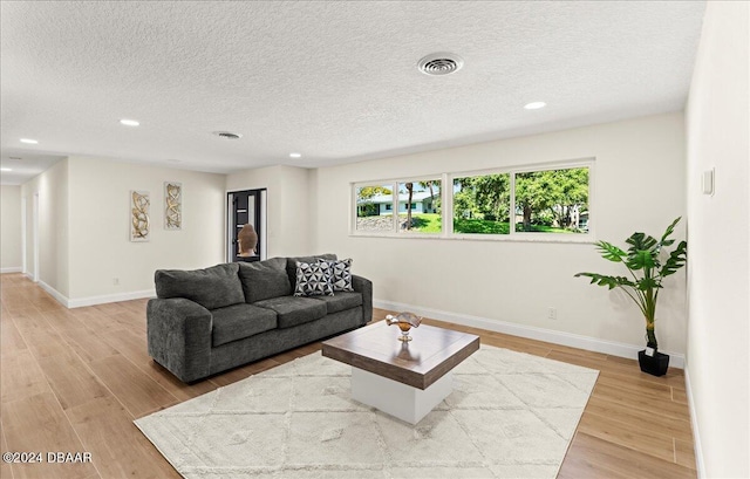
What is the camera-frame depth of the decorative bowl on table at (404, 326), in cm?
271.5
